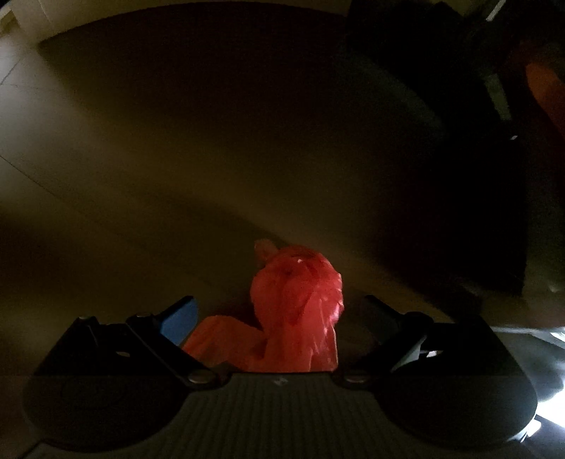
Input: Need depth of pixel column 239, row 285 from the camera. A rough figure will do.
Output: 225 mm
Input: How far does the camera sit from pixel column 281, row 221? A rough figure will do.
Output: 239 mm
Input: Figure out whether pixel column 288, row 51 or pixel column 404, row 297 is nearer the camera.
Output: Pixel column 404, row 297
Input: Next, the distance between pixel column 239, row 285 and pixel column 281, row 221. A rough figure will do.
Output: 68 mm
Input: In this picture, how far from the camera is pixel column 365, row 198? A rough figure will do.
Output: 246 mm
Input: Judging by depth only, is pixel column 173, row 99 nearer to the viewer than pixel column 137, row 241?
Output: No
